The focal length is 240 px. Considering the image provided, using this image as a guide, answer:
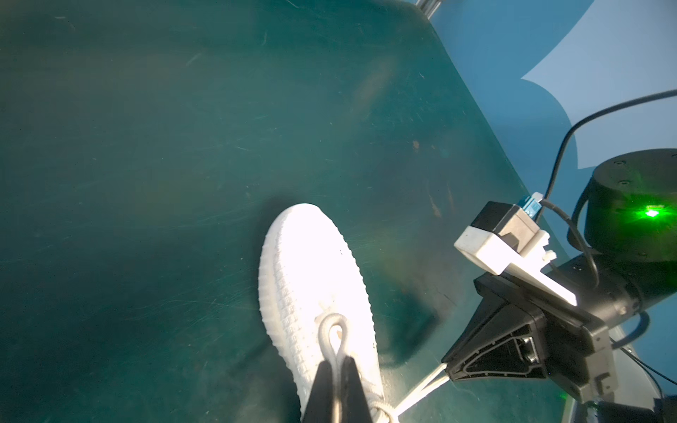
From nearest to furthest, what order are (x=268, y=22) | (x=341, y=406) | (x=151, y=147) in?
1. (x=341, y=406)
2. (x=151, y=147)
3. (x=268, y=22)

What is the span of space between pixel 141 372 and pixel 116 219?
96 millimetres

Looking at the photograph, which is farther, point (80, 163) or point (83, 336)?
point (80, 163)

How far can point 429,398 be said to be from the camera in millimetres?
242

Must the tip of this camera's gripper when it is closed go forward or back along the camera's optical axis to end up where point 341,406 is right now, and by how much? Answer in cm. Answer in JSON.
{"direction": "back", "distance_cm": 2.1}

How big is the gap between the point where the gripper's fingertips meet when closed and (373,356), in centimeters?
9.6

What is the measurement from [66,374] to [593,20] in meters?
0.77

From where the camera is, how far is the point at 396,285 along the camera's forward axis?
10.35 inches

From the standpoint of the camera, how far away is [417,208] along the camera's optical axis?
0.32 meters

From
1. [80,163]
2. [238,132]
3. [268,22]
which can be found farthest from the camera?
[268,22]

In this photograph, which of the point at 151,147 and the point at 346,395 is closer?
the point at 346,395

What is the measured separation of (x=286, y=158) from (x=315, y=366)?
17.8cm

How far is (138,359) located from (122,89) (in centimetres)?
19.1

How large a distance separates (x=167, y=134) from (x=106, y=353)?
15.1 centimetres

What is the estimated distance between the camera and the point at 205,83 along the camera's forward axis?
0.734 ft

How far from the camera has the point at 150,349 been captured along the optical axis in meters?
0.15

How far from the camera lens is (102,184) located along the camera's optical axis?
0.16 metres

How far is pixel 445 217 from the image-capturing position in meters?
0.34

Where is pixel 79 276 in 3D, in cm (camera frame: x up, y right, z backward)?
(-2.7, -15.7, -14.6)

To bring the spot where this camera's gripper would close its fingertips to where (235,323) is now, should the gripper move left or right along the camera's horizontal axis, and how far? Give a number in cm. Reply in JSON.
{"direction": "left", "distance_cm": 7.3}

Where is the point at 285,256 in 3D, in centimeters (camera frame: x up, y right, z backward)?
(-1.9, -3.7, -18.1)

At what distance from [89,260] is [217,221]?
7.8 centimetres

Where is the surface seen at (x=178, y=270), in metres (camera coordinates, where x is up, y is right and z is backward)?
(-0.027, -0.112, -0.171)

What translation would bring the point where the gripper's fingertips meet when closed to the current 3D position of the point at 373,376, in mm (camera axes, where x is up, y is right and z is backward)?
(-45, 29, -71)

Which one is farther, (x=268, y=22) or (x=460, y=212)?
(x=460, y=212)

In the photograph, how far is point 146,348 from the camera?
0.15 m

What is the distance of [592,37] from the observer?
1.348 feet
